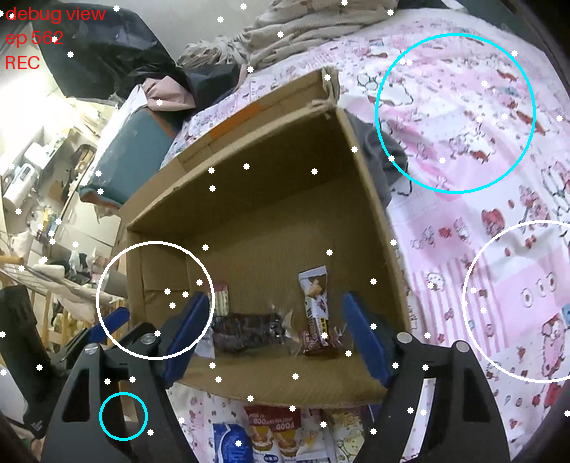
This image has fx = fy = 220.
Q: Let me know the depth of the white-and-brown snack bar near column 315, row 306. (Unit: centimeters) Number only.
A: 19.3
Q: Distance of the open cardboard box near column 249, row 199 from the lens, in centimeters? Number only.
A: 23.4
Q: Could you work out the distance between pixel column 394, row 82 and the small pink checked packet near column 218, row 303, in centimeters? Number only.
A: 44.3
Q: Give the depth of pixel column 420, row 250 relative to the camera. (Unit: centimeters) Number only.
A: 18.0
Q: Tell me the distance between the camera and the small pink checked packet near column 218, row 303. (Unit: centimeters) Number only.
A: 26.2
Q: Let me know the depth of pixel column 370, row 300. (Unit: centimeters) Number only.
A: 18.2
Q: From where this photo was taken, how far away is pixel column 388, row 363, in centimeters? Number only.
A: 6.2
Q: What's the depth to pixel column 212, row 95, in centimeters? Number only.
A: 68.7
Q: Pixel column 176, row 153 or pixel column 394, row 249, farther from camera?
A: pixel column 176, row 153
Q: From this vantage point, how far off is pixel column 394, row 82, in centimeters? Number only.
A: 26.4
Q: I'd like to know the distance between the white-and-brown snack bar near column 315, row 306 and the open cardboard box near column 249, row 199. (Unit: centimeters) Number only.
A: 12.9
